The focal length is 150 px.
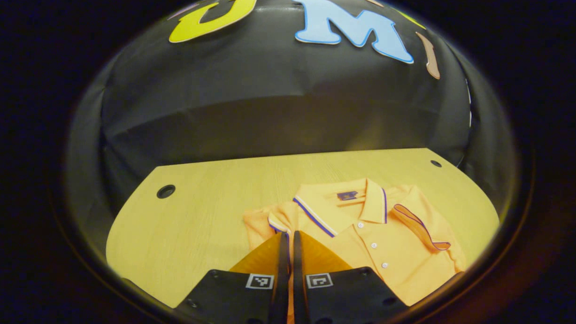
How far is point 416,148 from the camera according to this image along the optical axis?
1.562 feet

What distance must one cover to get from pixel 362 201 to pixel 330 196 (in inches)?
2.47

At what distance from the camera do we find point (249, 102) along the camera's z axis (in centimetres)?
33.9

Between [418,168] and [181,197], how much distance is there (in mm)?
680

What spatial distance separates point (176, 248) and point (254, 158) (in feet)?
1.075

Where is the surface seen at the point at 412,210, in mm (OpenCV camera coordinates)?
(232, 98, 192)

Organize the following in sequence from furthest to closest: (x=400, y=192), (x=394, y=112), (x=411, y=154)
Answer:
(x=411, y=154) > (x=394, y=112) > (x=400, y=192)

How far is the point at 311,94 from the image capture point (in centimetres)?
34.2

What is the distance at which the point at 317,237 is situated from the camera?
19.2 centimetres

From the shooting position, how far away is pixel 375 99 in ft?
1.165

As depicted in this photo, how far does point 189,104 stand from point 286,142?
30.6 cm

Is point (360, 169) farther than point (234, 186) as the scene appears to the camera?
Yes

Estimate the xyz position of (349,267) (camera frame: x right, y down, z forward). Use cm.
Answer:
(4.2, 8.0, 7.1)

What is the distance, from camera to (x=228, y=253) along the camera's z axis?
16.4 centimetres

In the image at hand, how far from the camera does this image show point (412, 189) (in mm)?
247

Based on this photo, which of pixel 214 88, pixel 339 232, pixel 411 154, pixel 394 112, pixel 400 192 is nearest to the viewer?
pixel 339 232

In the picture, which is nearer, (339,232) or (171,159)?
(339,232)

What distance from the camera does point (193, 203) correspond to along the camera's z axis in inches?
10.02

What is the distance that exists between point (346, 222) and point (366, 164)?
242mm

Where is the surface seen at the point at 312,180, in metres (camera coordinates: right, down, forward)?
(0.054, 0.046, 0.327)

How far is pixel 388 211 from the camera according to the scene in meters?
0.213

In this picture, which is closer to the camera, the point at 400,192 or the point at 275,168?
the point at 400,192

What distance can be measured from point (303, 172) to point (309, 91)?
0.229 meters
